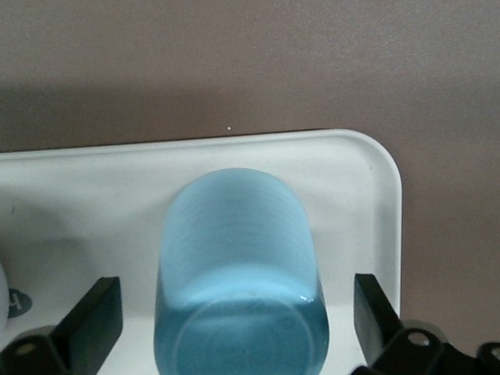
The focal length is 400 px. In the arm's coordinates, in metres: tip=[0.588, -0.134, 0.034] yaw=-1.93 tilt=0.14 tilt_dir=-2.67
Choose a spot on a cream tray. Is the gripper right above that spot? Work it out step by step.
Cream tray: pixel (87, 180)
Going straight down, the gripper lands at: (239, 283)
Error right in the picture: about -0.070 m
Error up in the picture: about 0.036 m
Picture right, in the arm's axes = (cos(yaw), sin(yaw)) = (cos(-1.93), sin(-1.93)) = (-0.352, -0.936)
Picture up, in the arm's axes = (-sin(yaw), cos(yaw)) = (0.936, -0.352)
Move = error right * picture right + error up * picture up = -0.070 * (-0.352, -0.936) + 0.036 * (0.936, -0.352) = (0.058, 0.053) m
New position = tip + move = (0.588, -0.134) + (0.058, 0.053) = (0.646, -0.081) m
Distance to move = sqrt(0.058^2 + 0.053^2) = 0.079 m
Lined up (within 0.02 m)? 0.079 >= 0.02, so no
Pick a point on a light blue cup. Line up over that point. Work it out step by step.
Light blue cup: pixel (239, 261)
Going straight down, the gripper lands at: (239, 283)
Error right in the picture: about -0.001 m
Error up in the picture: about 0.029 m
Picture right, in the arm's axes = (cos(yaw), sin(yaw)) = (cos(-1.93), sin(-1.93)) = (-0.352, -0.936)
Picture up, in the arm's axes = (-sin(yaw), cos(yaw)) = (0.936, -0.352)
Move = error right * picture right + error up * picture up = -0.001 * (-0.352, -0.936) + 0.029 * (0.936, -0.352) = (0.027, -0.009) m
New position = tip + move = (0.588, -0.134) + (0.027, -0.009) = (0.615, -0.143) m
Distance to move = sqrt(0.027^2 + (-0.009)^2) = 0.028 m
Lined up already (within 0.02 m)? 0.028 >= 0.02, so no
